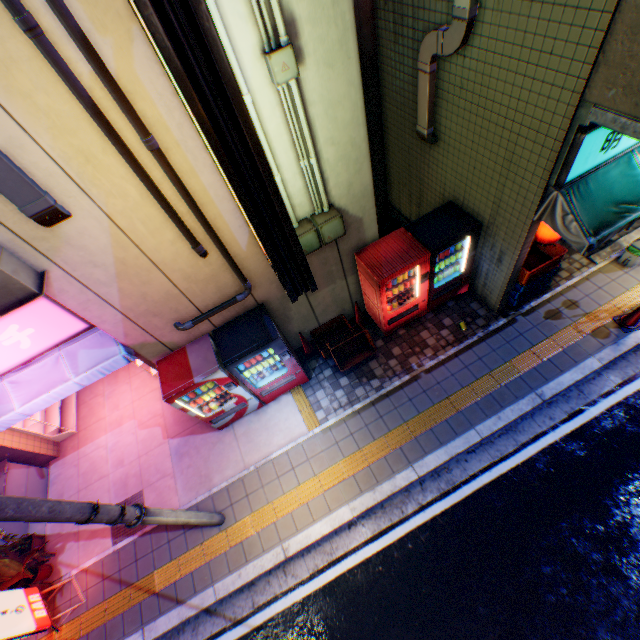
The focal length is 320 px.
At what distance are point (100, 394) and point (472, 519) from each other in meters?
9.17

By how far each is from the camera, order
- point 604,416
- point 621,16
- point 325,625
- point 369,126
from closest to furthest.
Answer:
1. point 621,16
2. point 325,625
3. point 604,416
4. point 369,126

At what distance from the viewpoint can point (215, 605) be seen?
569 cm

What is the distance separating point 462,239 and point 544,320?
2.73 metres

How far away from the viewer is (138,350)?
5.72 m

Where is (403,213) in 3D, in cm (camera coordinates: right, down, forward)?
(229, -292, 878)

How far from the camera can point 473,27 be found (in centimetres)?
431

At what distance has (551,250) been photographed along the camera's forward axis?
6.54 metres

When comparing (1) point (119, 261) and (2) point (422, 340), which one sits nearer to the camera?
(1) point (119, 261)

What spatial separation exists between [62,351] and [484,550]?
25.7ft

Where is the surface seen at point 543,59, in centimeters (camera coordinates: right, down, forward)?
(261, -304, 374)

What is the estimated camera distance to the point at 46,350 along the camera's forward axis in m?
5.39

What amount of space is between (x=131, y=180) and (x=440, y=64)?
5.00m

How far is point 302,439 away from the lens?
6.70 m

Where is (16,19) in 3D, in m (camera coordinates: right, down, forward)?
(-2.38, -2.36, 2.51)

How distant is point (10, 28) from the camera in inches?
104

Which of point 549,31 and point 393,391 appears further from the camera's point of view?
point 393,391

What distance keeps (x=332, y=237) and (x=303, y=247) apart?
0.53 meters

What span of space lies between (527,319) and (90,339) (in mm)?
8599

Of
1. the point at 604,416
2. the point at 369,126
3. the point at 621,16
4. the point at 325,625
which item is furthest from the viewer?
the point at 369,126

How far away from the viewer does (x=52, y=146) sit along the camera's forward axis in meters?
3.29

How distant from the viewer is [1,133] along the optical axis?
306 centimetres

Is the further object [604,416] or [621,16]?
[604,416]
